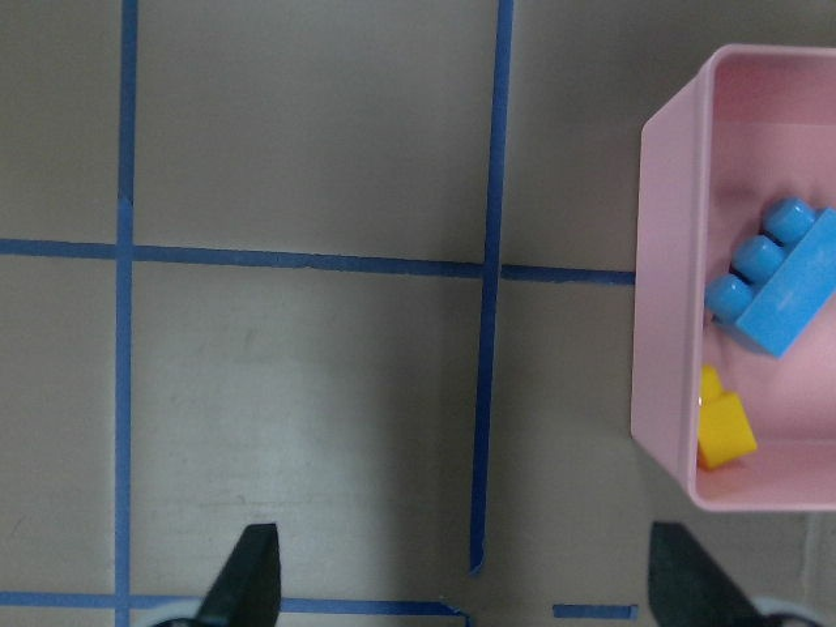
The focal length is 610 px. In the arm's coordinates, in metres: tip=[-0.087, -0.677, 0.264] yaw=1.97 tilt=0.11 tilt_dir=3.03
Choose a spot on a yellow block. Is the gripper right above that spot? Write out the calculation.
Yellow block: at (726, 438)
Spot straight below the gripper: (422, 389)
Error right in the image: about 0.197 m
Error up in the image: about -0.032 m
Image right, in the arm's axes = (cos(yaw), sin(yaw)) = (cos(1.97), sin(1.97)) = (-0.389, 0.921)
Image up, in the arm's axes = (-sin(yaw), cos(yaw)) = (-0.921, -0.389)
Move = error right * image right + error up * image up = 0.197 * (-0.389, 0.921) + (-0.032) * (-0.921, -0.389) = (-0.047, 0.194) m
New position = tip + move = (-0.087, -0.677) + (-0.047, 0.194) = (-0.134, -0.483) m
Distance to move = sqrt((-0.047)^2 + 0.194^2) = 0.200 m
Lined up (within 0.02 m)? 0.200 >= 0.02, so no
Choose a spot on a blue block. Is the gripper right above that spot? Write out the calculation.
Blue block: at (764, 306)
Spot straight below the gripper: (422, 389)
Error right in the image: about 0.226 m
Error up in the image: about 0.054 m
Image right, in the arm's axes = (cos(yaw), sin(yaw)) = (cos(1.97), sin(1.97)) = (-0.389, 0.921)
Image up, in the arm's axes = (-sin(yaw), cos(yaw)) = (-0.921, -0.389)
Move = error right * image right + error up * image up = 0.226 * (-0.389, 0.921) + 0.054 * (-0.921, -0.389) = (-0.138, 0.187) m
New position = tip + move = (-0.087, -0.677) + (-0.138, 0.187) = (-0.225, -0.490) m
Distance to move = sqrt((-0.138)^2 + 0.187^2) = 0.232 m
Lined up (within 0.02 m)? 0.232 >= 0.02, so no
